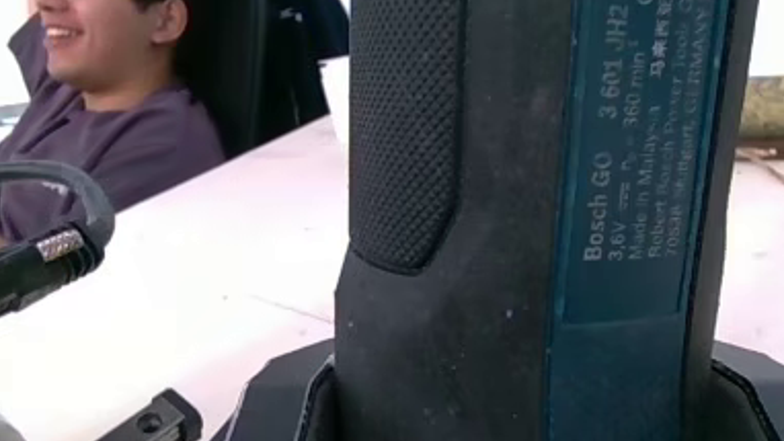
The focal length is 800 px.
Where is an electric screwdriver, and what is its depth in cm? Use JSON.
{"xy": [555, 3], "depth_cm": 5.9}
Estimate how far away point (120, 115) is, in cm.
90.3
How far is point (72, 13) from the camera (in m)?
0.873
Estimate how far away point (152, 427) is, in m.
0.173
